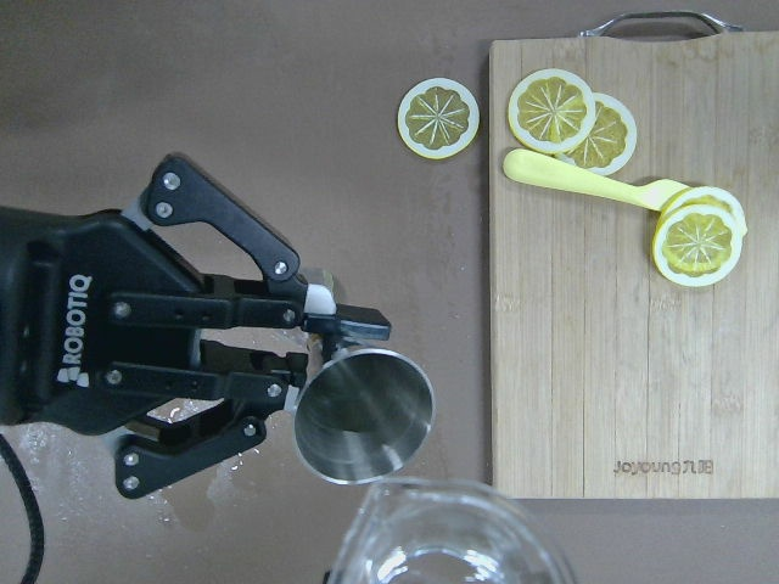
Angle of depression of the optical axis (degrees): 86
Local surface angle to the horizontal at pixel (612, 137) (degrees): 2
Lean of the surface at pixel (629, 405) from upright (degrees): 90
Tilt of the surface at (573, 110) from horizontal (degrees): 7
